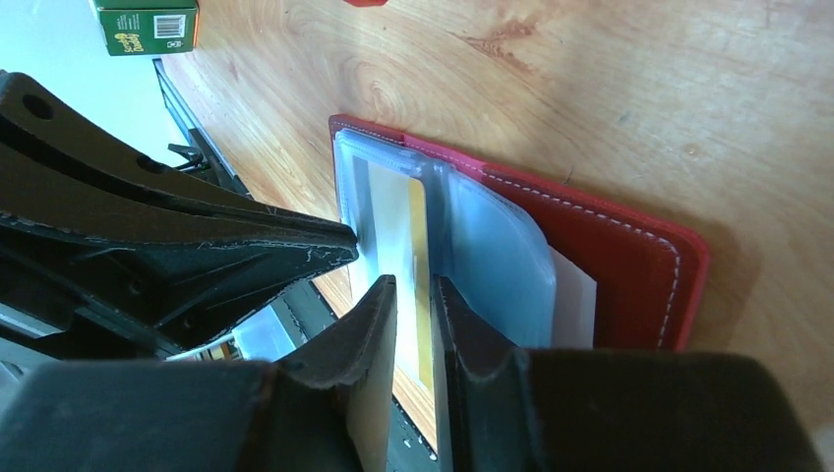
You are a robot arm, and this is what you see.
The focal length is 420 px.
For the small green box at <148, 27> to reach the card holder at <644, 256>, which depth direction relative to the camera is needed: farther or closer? closer
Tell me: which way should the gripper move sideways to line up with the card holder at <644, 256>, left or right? right
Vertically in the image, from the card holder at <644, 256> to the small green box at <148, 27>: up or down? up
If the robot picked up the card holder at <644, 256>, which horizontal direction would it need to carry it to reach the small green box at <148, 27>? left
